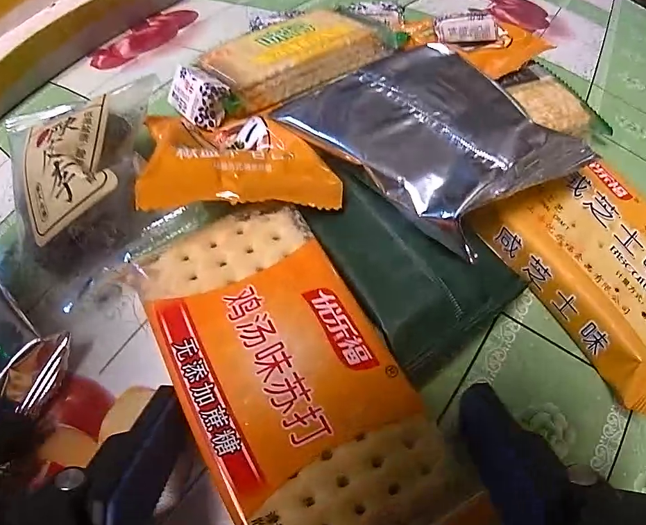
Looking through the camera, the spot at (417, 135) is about 13.1 cm away.
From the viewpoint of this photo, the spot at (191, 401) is 10.1 cm away.
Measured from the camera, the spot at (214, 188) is 12.4 cm away.
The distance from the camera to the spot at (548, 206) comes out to 13.4 cm.
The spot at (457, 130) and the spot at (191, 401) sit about 11.1 cm from each other.
